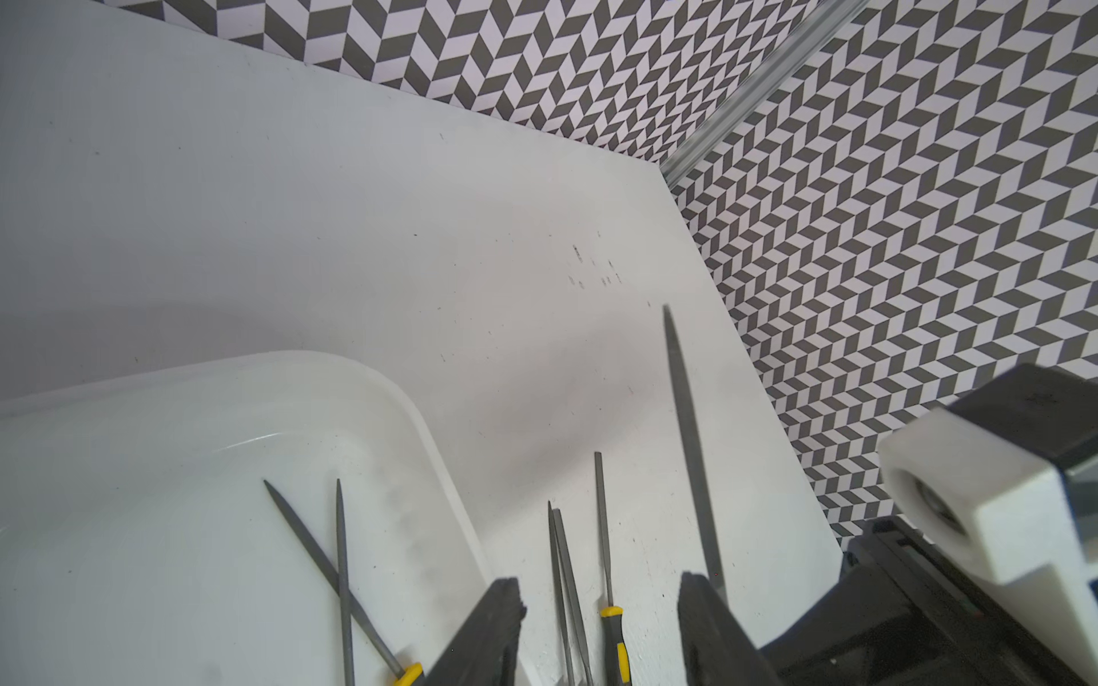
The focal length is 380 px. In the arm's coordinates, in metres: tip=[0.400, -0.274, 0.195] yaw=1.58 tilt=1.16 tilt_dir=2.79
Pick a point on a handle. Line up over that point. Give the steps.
Handle: at (615, 661)
Where the gripper would land: (368, 599)
Gap right in the picture ≈ -0.011 m (measured parallel to the ground, though from here the point appears right of the landing spot)
Gap up in the picture ≈ -0.015 m
Picture right, in the arm's axes = (cos(yaw), sin(yaw)) = (cos(1.58), sin(1.58)) = (-0.009, 1.000)
Picture up, in the arm's axes = (-sin(yaw), cos(yaw)) = (-1.000, -0.009)
Move = gap right × picture right + gap up × picture up = -0.011 × (-0.009, 1.000) + (-0.015) × (-1.000, -0.009) = (0.015, -0.011) m
Target = tip + move = (0.400, -0.274) + (0.015, -0.011) = (0.415, -0.285) m
Distance to move = √(0.015² + (-0.011)²) = 0.019 m
Lined up before moving (within 0.02 m)? 0.019 < 0.02, so yes
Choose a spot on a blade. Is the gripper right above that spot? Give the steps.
Blade: at (291, 518)
Where the gripper would land: (368, 599)
Gap right in the picture ≈ -0.048 m
Gap up in the picture ≈ 0.033 m
Picture right, in the arm's axes = (cos(yaw), sin(yaw)) = (cos(1.58), sin(1.58)) = (-0.009, 1.000)
Picture up, in the arm's axes = (-sin(yaw), cos(yaw)) = (-1.000, -0.009)
Move = gap right × picture right + gap up × picture up = -0.048 × (-0.009, 1.000) + 0.033 × (-1.000, -0.009) = (-0.033, -0.048) m
Target = tip + move = (0.400, -0.274) + (-0.033, -0.048) = (0.367, -0.322) m
Distance to move = √((-0.033)² + (-0.048)²) = 0.058 m
Lined up (within 0.02 m)? 0.058 ≥ 0.02, so no
